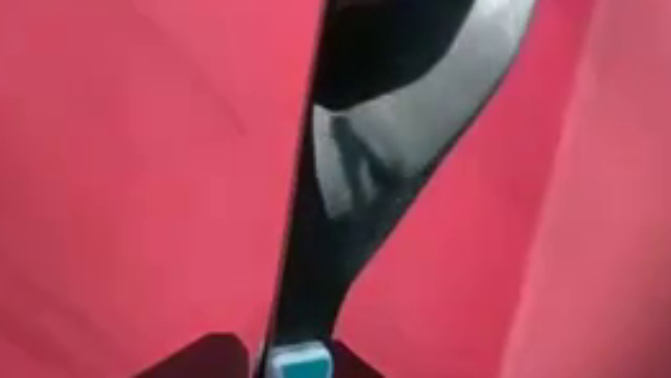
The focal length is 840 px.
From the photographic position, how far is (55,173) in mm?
174

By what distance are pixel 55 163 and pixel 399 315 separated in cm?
9.6

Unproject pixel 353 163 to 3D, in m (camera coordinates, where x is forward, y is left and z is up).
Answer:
(0.085, -0.001, 0.002)

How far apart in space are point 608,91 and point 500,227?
0.045 metres

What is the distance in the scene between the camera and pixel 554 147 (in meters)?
0.234

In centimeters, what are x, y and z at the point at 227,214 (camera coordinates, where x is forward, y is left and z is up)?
(19.3, 2.6, -0.6)

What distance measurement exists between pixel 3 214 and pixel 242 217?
55 millimetres

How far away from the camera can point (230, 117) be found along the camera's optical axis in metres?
0.190

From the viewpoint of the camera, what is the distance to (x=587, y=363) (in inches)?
9.13

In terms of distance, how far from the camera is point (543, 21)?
0.744ft

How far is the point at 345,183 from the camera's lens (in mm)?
86

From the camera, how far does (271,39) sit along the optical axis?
19.2 centimetres

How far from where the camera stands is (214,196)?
191 mm

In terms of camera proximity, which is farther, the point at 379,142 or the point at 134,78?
the point at 134,78

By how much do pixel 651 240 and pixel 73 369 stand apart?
5.80 inches

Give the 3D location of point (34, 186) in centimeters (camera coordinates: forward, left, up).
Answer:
(17.2, 6.5, 0.1)

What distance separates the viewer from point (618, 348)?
228 mm

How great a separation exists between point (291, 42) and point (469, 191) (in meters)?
0.063

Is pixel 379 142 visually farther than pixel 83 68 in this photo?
No

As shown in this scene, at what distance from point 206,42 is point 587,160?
109 mm
